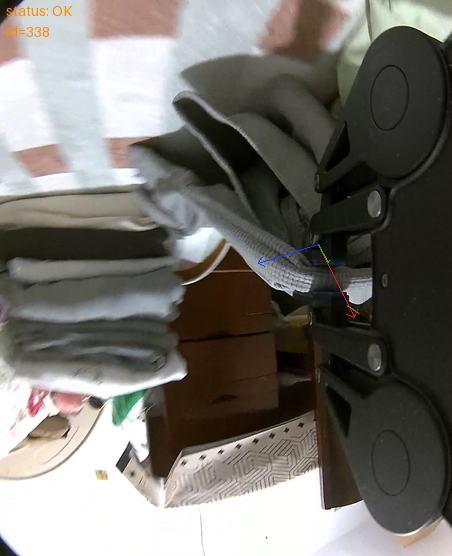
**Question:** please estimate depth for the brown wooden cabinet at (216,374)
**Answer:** 0.676 metres or so.

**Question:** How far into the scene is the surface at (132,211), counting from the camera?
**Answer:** Estimated at 0.360 metres.

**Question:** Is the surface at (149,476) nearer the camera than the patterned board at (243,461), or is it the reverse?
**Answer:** That would be the surface at (149,476).

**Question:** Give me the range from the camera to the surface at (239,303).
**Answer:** Looks like 0.740 metres.

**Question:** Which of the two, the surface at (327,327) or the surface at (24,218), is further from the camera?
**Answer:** The surface at (24,218) is deeper.

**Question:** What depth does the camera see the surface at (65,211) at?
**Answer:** The depth is 0.332 metres.

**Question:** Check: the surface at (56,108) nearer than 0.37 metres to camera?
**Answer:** yes

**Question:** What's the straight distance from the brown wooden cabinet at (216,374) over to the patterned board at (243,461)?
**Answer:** Roughly 0.257 metres.

